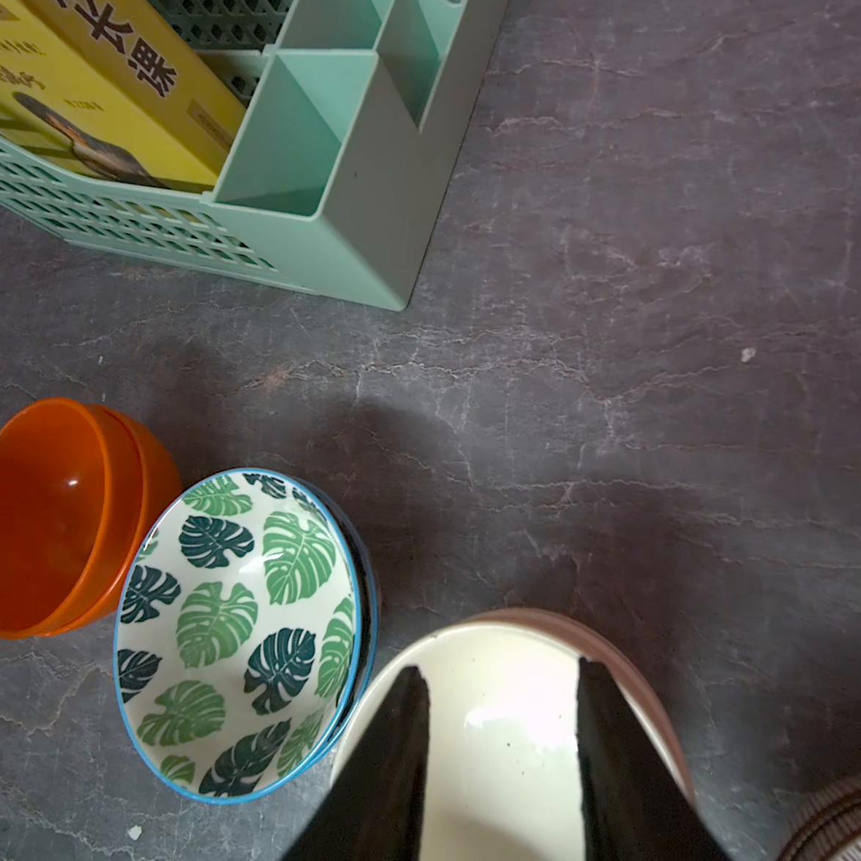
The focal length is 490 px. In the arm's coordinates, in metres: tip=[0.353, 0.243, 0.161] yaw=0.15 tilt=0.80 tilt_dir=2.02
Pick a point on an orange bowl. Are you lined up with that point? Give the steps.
Orange bowl: at (49, 513)
Spot straight below the gripper: (551, 650)
Offset right in the picture ~ -0.298 m
Offset up in the picture ~ 0.047 m
Picture right, in the arm's axes = (cos(yaw), sin(yaw)) = (cos(0.15), sin(0.15)) = (0.989, 0.149)
Picture up, in the arm's axes = (-sin(yaw), cos(yaw)) = (-0.149, 0.989)
Move = offset right * picture right + offset up * picture up = -0.298 * (0.989, 0.149) + 0.047 * (-0.149, 0.989) = (-0.302, 0.002) m
Target = tip + move = (0.353, 0.243) + (-0.302, 0.002) = (0.051, 0.245) m
Distance to move = sqrt((-0.302)**2 + 0.002**2) = 0.302 m
Lined up (within 0.02 m)? 0.302 >= 0.02, so no
